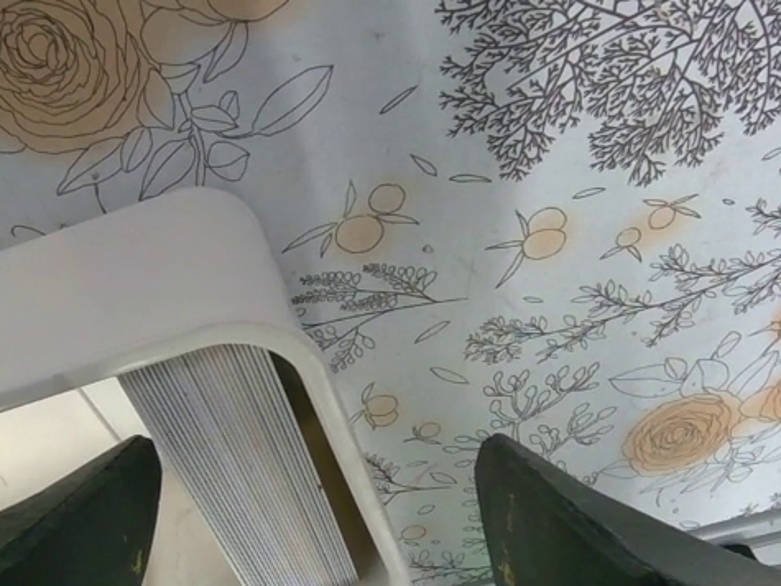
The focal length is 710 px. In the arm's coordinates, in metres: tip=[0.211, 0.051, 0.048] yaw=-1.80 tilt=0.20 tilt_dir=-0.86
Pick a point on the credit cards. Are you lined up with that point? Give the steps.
Credit cards: pixel (250, 463)
Spot straight below the gripper: (316, 451)
Gap right in the picture ≈ -0.013 m
Gap up in the picture ≈ 0.008 m
Picture right, in the arm's axes = (cos(yaw), sin(yaw)) = (cos(-1.80), sin(-1.80)) = (-0.227, -0.974)
Picture up, in the arm's axes = (-sin(yaw), cos(yaw)) = (0.974, -0.227)
Move = gap right × picture right + gap up × picture up = -0.013 × (-0.227, -0.974) + 0.008 × (0.974, -0.227) = (0.011, 0.011) m
Target = tip + move = (0.211, 0.051) + (0.011, 0.011) = (0.222, 0.062) m
Distance to move = √(0.011² + 0.011²) = 0.016 m
Lined up (within 0.02 m)? 0.016 < 0.02, so yes
